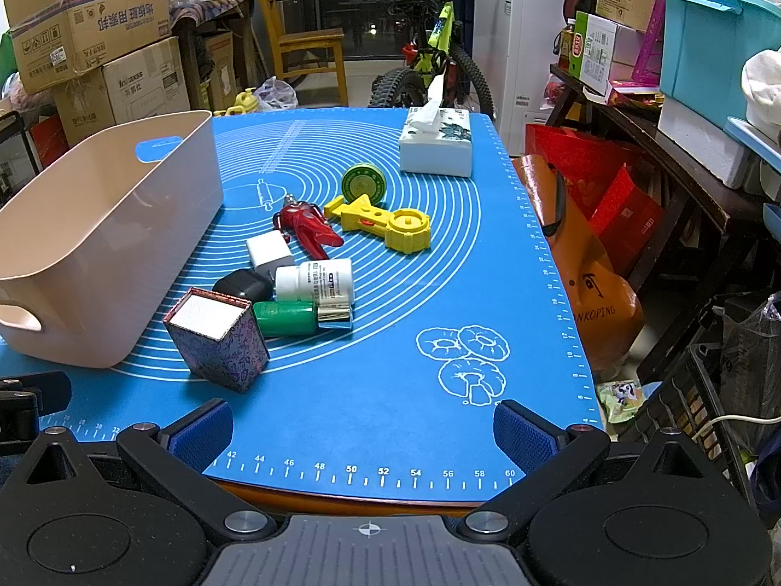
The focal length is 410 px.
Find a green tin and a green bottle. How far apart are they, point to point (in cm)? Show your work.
Green tin: at (365, 181), depth ≈ 41.5 cm
Green bottle: at (295, 317), depth ≈ 29.7 cm
Difference in the image plane ≈ 14.9 cm
Depth difference = 41.5 - 29.7 = 11.8 cm
Straight-line distance = sqrt(difference in the image plane^2 + depth difference^2) = sqrt(14.9^2 + 11.8^2) = 19.0 cm
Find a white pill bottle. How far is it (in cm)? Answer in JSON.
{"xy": [318, 279], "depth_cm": 30.5}
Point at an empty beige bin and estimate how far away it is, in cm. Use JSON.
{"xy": [98, 231], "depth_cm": 23.0}
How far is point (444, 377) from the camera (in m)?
0.279
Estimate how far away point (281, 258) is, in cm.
34.2
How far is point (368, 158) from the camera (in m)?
0.527
